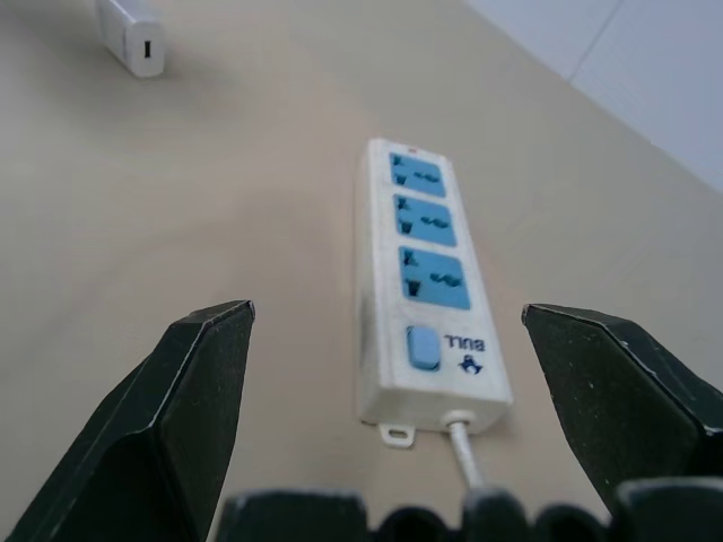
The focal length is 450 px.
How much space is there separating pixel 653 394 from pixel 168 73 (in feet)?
1.09

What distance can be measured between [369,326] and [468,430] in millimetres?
59

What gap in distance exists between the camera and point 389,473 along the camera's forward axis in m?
0.17

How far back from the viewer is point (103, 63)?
0.951 feet

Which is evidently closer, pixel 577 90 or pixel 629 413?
pixel 629 413

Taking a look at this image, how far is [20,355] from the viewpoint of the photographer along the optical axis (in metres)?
0.16

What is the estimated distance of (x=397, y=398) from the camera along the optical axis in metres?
0.16

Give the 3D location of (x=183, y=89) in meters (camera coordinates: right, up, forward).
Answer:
(-0.115, 0.122, 0.297)

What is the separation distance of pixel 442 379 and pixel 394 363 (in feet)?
0.06

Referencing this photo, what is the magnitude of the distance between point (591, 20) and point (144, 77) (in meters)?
0.51

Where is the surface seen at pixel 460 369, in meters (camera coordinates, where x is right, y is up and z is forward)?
(0.040, -0.038, 0.172)

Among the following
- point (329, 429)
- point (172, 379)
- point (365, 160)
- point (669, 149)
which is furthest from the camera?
point (669, 149)

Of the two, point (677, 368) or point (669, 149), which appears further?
point (669, 149)

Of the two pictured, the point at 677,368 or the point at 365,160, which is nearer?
the point at 677,368

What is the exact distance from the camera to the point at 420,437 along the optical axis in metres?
0.18

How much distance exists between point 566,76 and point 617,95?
0.07m

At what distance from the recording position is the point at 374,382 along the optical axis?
0.17 metres

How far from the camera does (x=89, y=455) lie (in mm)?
55

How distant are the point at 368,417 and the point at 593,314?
0.363ft

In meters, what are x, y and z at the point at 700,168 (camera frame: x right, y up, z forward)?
(0.371, 0.110, 0.473)

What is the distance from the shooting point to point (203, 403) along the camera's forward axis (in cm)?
7.1

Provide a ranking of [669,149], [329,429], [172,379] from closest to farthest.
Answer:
[172,379]
[329,429]
[669,149]

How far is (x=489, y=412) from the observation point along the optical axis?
17.4 centimetres
